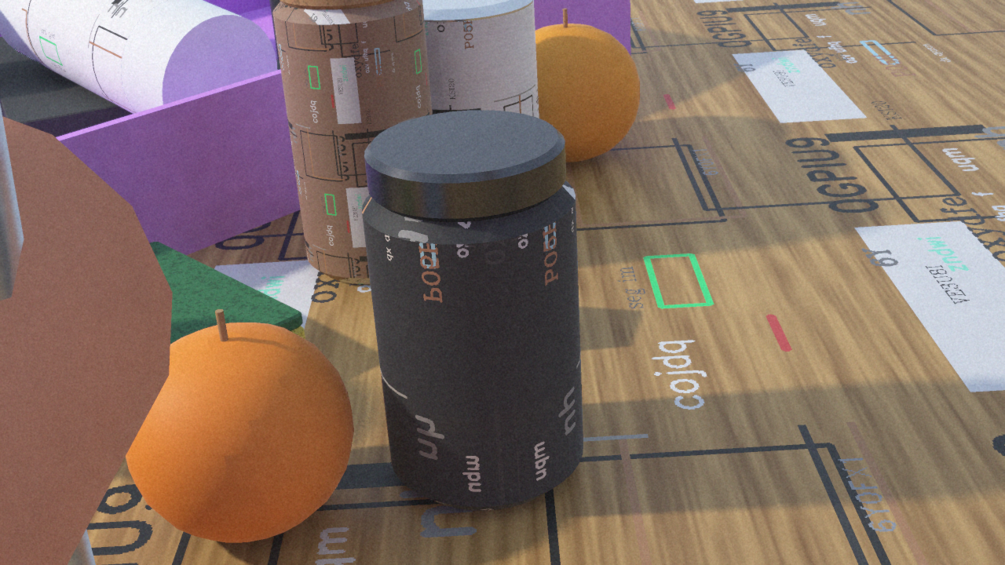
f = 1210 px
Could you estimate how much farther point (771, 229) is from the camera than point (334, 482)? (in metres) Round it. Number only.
0.21
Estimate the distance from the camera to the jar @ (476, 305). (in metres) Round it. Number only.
0.36
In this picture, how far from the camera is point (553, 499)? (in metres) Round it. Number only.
0.40
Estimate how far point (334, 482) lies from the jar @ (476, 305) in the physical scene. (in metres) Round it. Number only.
0.08
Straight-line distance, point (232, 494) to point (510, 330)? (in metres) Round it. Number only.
0.10
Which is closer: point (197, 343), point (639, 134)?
point (197, 343)
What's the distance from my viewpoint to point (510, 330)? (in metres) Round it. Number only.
0.36
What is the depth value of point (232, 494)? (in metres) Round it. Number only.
0.36
